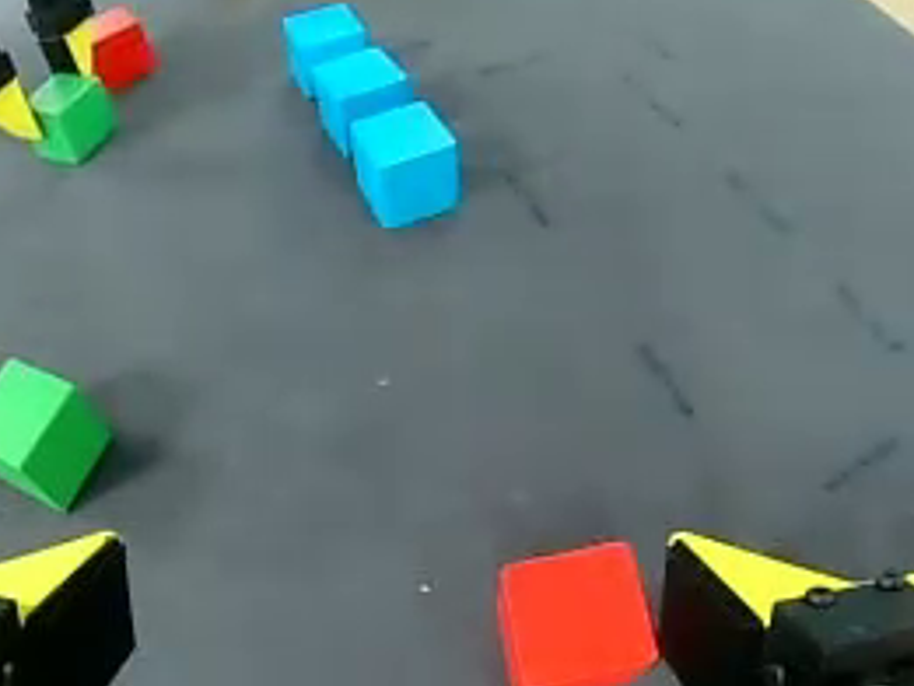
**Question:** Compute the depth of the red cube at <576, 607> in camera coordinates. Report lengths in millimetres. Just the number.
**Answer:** 148

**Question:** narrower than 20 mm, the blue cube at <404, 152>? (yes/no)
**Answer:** no

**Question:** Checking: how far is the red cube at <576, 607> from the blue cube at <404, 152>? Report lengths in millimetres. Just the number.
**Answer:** 160

